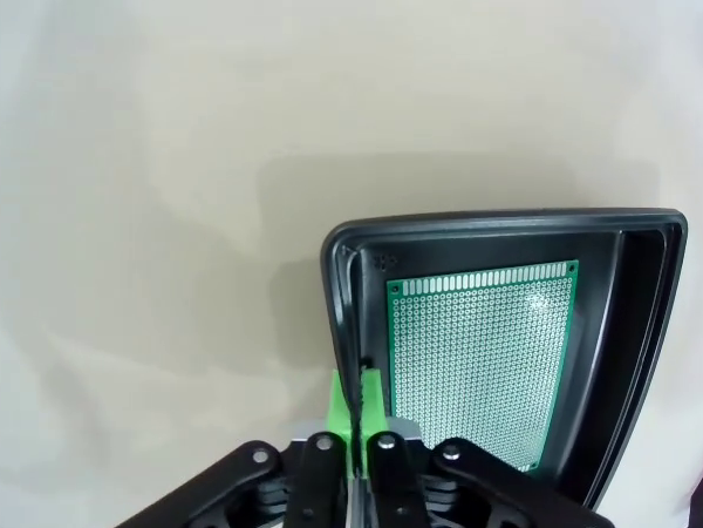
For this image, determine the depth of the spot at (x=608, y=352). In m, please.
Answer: 0.167 m
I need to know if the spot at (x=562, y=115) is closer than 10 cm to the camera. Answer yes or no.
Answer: No
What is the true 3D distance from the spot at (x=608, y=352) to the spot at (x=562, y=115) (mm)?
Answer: 109 mm
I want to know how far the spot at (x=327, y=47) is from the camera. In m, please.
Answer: 0.122 m
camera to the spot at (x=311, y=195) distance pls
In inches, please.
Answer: 5.4 in
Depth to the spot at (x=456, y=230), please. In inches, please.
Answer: 4.6 in
